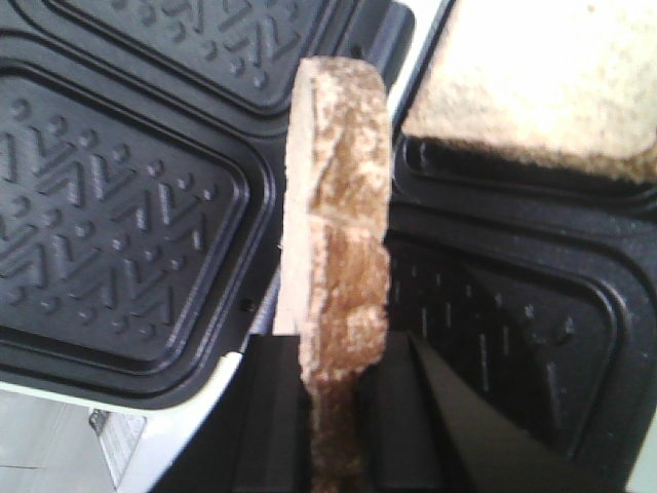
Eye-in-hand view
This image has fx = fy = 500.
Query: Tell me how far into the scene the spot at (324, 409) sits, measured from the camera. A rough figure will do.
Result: 4in
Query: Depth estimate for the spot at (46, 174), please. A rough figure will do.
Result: 8in
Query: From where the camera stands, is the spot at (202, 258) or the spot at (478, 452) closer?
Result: The spot at (478, 452)
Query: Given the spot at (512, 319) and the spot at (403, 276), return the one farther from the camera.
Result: The spot at (403, 276)
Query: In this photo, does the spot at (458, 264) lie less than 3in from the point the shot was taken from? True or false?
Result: False
